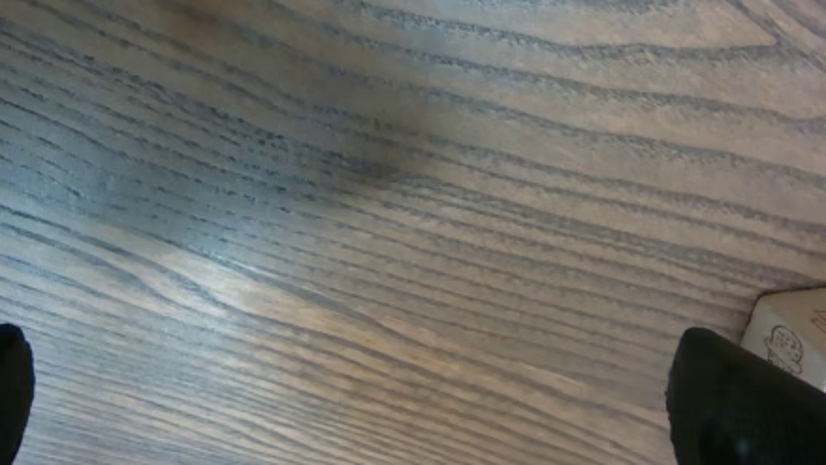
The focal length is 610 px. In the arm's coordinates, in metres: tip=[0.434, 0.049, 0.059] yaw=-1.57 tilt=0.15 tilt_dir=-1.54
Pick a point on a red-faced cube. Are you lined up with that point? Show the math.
Red-faced cube: pixel (821, 337)
Going straight down, the gripper lands at: (298, 163)
Error right in the picture ≈ 0.156 m
Error up in the picture ≈ -0.059 m
Picture right, in the arm's axes = (cos(yaw), sin(yaw)) = (cos(-1.57), sin(-1.57)) = (0.001, -1.000)
Picture up, in the arm's axes = (-sin(yaw), cos(yaw)) = (1.000, 0.001)
Move = error right × picture right + error up × picture up = 0.156 × (0.001, -1.000) + (-0.059) × (1.000, 0.001) = (-0.059, -0.156) m
Goal = tip + move = (0.434, 0.049) + (-0.059, -0.156) = (0.375, -0.107) m
Distance to move = √((-0.059)² + (-0.156)²) = 0.167 m
Lined up (within 0.02 m)? 0.167 ≥ 0.02, so no
